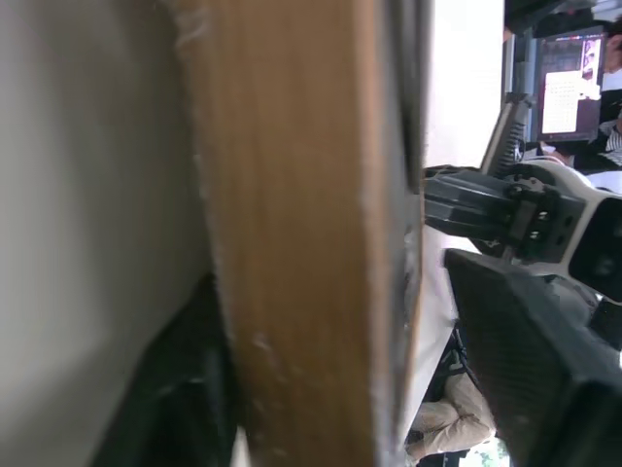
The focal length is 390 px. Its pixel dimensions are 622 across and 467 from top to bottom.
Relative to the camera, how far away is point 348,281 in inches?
2.15

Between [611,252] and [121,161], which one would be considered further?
[611,252]

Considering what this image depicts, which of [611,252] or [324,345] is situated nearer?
[324,345]

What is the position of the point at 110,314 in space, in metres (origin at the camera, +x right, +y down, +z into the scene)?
(-0.038, 0.015, 0.071)

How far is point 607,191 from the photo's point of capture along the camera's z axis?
0.179 meters

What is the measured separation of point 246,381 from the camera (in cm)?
6.3

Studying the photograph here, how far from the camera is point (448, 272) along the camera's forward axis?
103 millimetres

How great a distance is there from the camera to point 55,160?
62mm

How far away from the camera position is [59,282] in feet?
0.212

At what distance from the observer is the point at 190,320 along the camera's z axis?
66 millimetres

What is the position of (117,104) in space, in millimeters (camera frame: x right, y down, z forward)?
(-34, -23, 68)

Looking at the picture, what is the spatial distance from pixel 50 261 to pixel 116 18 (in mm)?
43

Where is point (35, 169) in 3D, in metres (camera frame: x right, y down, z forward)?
(-0.044, -0.010, 0.061)

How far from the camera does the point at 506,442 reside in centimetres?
7.1

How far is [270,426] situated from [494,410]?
44 millimetres

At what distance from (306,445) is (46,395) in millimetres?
45

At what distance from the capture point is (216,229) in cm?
5.8

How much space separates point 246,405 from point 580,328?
0.057 metres

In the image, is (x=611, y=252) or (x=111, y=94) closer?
(x=111, y=94)
